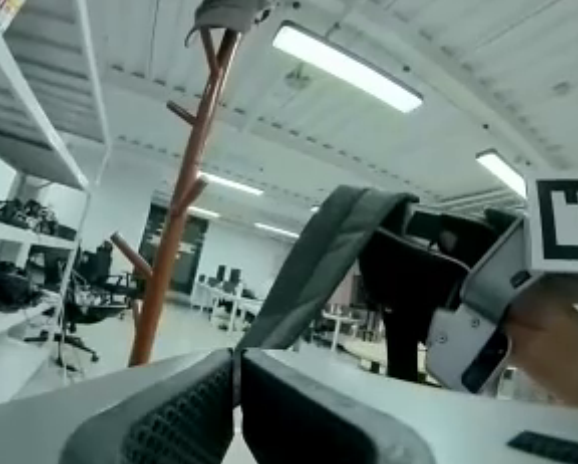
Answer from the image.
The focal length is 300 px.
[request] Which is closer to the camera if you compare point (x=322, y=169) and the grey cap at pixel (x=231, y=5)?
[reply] The grey cap at pixel (x=231, y=5), I think.
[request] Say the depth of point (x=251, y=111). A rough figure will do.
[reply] 10 feet, roughly.
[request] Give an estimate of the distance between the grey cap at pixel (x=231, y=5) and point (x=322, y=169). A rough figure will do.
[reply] About 13 feet.
